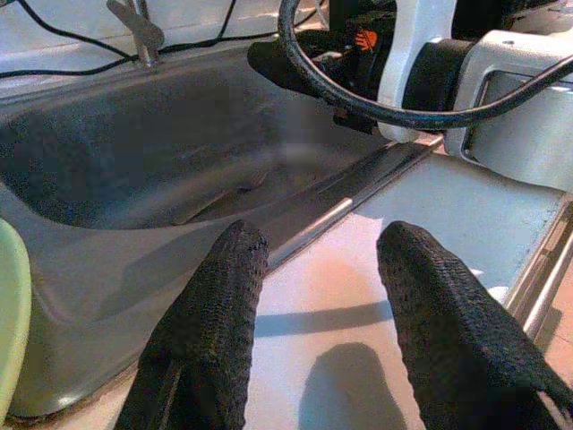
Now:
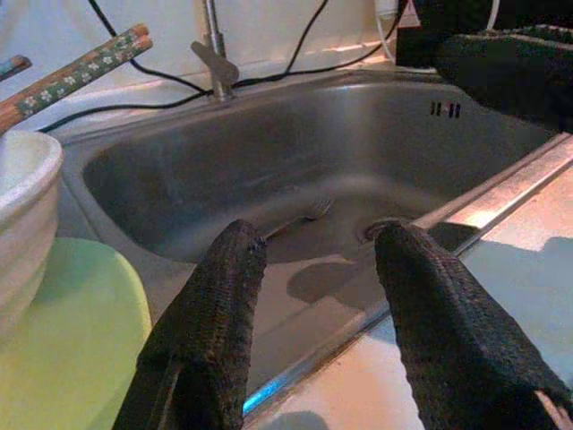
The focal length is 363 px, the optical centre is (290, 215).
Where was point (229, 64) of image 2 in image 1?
[154, 27]
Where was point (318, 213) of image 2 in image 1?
[254, 183]
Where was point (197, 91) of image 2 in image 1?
[120, 57]
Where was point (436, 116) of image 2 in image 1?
hidden
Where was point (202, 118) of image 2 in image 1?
[126, 85]
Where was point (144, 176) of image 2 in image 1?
[63, 149]
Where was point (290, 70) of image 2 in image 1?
[222, 36]
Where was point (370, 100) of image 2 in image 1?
hidden
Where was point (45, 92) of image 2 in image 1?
out of view
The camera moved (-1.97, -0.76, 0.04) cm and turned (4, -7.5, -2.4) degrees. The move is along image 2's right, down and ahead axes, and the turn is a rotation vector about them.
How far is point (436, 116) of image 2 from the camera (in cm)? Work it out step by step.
In image 1: hidden, so can't triangulate
Estimated depth ≈ 52.1 cm
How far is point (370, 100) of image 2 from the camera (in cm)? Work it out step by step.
In image 1: hidden, so can't triangulate
Estimated depth ≈ 57.5 cm
